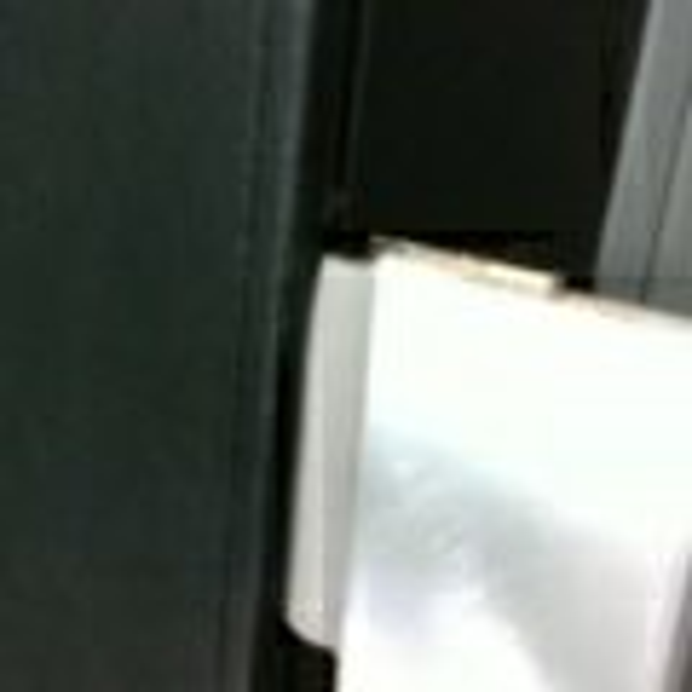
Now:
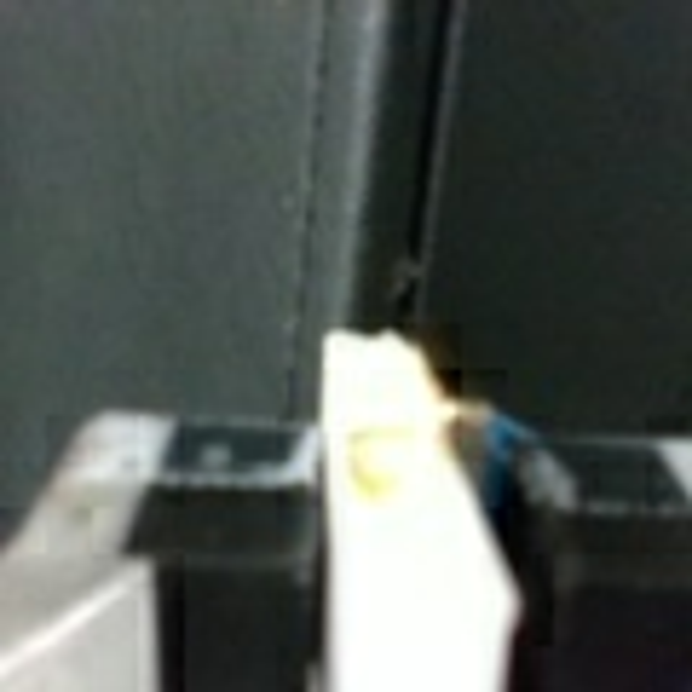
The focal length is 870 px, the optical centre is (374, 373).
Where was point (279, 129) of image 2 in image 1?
[230, 88]
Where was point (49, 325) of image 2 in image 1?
[13, 273]
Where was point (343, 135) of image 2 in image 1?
[282, 92]
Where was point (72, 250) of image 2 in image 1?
[36, 202]
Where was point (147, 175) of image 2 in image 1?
[110, 131]
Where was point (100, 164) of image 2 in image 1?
[65, 123]
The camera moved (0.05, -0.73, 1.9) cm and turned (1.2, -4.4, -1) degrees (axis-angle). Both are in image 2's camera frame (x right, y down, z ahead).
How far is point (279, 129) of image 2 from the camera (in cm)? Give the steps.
Same point in image 1: (230, 88)
Lens distortion: small
Without the rotation = (230, 88) rotated by (-1.2, 4.4, 1) degrees = (303, 109)
Disparity in x = 303 - 279 = 24 px
Pixels from centre = 303 - 374 = -71 px
Depth = (focal length * move right - pixels from centre * move ahead) / disparity = (870 * 0.05 - (-71) * 1.9) / 24 = (43.5 - (-134.9)) / 24 = 178.4 / 24 = 7.4 cm
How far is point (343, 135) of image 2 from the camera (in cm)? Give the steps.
Same point in image 1: (282, 92)
Lens distortion: small
Without the rotation = (282, 92) rotated by (-1.2, 4.4, 1) degrees = (354, 112)
Disparity in y = 112 - 135 = -23 px
Pixels from centre = 112 - 373 = -261 px
Depth = (focal length * move down - pixels from centre * move ahead) / disparity = (870 * (-0.73) - (-261) * 1.9) / (-23) = (-635.1 - (-495.9)) / (-23) = -139.2 / (-23) = 6.1 cm
